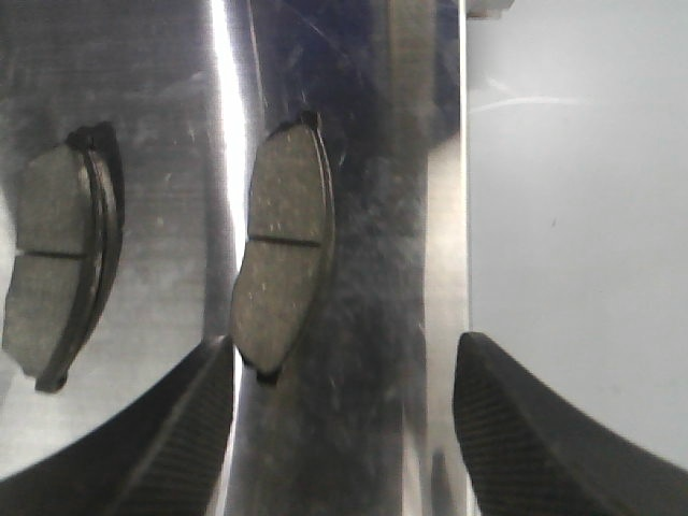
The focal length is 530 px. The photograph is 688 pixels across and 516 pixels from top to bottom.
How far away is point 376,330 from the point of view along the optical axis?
0.221 meters

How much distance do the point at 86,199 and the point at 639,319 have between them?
90.5 centimetres

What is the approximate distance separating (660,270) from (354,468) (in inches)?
33.59

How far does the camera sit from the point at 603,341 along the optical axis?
0.892 m

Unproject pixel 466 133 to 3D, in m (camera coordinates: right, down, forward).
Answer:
(0.051, -0.045, 0.222)

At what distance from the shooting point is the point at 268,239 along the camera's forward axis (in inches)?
8.57

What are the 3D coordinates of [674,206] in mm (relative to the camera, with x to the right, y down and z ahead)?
(552, -57, 892)

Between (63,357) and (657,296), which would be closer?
(63,357)

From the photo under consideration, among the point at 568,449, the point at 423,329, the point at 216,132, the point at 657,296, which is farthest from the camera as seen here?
the point at 657,296

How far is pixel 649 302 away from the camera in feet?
2.922

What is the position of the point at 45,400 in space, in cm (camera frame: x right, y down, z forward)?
(-13.6, 7.3, 24.6)

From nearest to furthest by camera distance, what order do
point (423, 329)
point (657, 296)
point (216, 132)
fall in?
point (423, 329)
point (216, 132)
point (657, 296)

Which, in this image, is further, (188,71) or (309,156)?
(188,71)

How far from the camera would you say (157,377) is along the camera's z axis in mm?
237

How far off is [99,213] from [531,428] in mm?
211

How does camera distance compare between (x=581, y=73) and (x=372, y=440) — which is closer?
(x=372, y=440)

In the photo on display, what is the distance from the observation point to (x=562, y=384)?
35.32 inches

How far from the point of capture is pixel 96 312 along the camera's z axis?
0.236m

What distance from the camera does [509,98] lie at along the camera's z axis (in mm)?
924

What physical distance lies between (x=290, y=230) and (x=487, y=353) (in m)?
0.126

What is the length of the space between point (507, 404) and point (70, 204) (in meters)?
0.214

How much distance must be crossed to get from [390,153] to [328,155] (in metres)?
0.027

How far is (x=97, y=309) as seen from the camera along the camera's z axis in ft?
0.776
